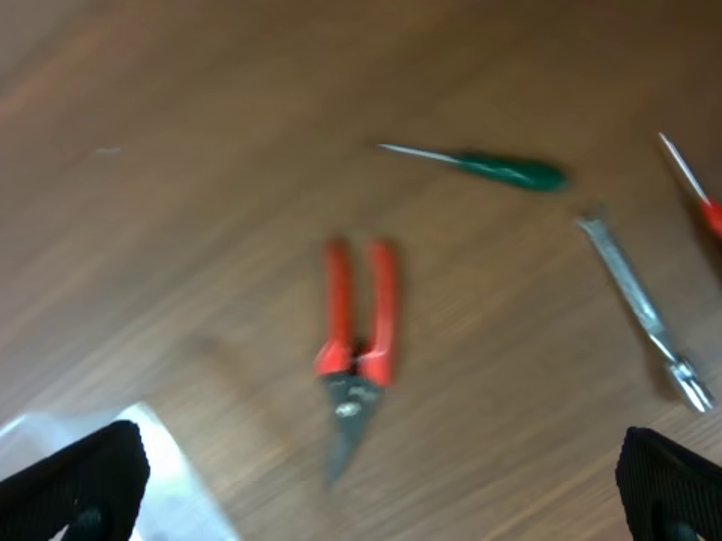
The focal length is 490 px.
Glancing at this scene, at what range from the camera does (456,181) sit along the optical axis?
0.343m

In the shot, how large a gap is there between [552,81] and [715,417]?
248mm

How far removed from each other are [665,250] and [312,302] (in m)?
0.244

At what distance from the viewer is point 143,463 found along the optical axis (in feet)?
0.324

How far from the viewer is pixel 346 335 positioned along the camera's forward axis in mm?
346

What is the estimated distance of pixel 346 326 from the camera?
1.142 ft

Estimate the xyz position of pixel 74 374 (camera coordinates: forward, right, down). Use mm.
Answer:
(388, -223, 82)

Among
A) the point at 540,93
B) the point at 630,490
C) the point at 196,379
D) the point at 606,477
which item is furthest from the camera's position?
the point at 196,379

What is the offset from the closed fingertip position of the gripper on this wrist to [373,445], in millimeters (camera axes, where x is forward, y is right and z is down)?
(247, 6, 88)

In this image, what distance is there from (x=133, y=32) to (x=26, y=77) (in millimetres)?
101

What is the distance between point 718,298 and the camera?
12.09 inches

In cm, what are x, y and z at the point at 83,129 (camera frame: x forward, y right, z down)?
(40.1, -22.4, -11.4)

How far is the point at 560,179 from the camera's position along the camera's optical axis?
32.7 centimetres

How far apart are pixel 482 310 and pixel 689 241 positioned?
5.66 inches

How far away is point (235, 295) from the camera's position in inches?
14.49

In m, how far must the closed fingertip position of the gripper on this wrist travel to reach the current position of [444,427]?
0.256

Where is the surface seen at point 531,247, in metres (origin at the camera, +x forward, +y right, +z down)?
(0.331, 0.118, -0.016)

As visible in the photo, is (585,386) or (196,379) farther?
(196,379)

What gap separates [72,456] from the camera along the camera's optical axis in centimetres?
7.7

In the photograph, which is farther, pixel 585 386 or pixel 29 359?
pixel 29 359

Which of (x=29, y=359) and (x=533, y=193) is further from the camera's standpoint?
(x=29, y=359)

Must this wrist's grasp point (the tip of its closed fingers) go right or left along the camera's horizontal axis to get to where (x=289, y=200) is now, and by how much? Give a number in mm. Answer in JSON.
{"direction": "left", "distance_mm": 56}

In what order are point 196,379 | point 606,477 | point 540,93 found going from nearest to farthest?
1. point 606,477
2. point 540,93
3. point 196,379

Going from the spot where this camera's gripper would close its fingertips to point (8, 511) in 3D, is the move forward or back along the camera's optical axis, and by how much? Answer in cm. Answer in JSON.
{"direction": "back", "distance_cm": 3.1}

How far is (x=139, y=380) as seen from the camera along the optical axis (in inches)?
14.86

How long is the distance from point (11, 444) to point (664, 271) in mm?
503

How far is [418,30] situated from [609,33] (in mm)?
134
